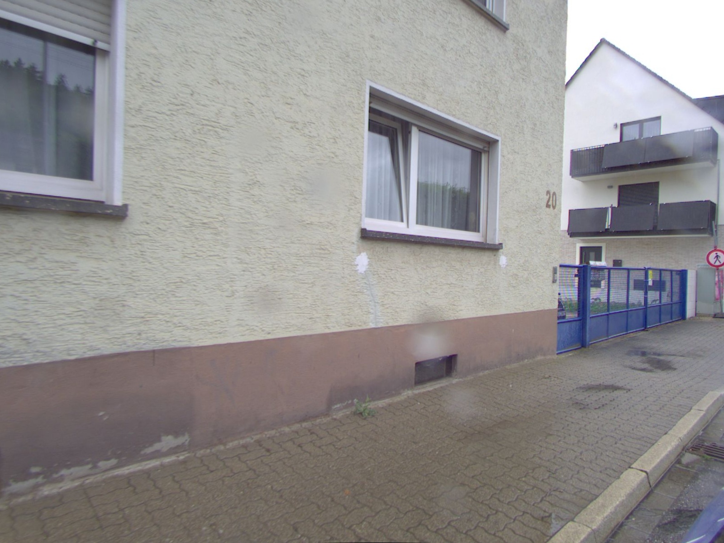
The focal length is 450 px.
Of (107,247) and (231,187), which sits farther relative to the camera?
(231,187)

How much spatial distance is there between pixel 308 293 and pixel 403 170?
214cm

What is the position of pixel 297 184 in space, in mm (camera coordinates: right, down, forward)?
(-538, -704, 3799)

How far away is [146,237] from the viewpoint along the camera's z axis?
302 cm

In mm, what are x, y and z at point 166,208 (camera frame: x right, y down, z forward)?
(-1329, -412, 3106)

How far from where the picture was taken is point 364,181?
14.3ft

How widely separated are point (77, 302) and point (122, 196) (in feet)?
2.26

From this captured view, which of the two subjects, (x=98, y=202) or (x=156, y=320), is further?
(x=156, y=320)

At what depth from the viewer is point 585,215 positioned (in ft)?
69.7

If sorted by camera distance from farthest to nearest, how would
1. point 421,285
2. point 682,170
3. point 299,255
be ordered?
point 682,170 → point 421,285 → point 299,255

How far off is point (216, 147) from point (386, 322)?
7.41 ft

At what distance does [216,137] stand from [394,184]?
2.51 m

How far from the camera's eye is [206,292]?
10.8 ft

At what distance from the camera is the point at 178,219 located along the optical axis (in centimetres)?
316

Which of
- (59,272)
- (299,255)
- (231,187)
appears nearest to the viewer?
(59,272)

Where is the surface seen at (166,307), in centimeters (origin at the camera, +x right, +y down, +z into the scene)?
(-132, 23, 309)

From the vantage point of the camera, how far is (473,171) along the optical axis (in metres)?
6.38

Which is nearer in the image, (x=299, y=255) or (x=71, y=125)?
(x=71, y=125)

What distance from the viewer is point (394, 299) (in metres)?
4.63

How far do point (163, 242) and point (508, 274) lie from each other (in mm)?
4560

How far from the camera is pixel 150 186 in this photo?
3.03 metres

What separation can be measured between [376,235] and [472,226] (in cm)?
225

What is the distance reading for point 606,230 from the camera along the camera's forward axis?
68.0 feet
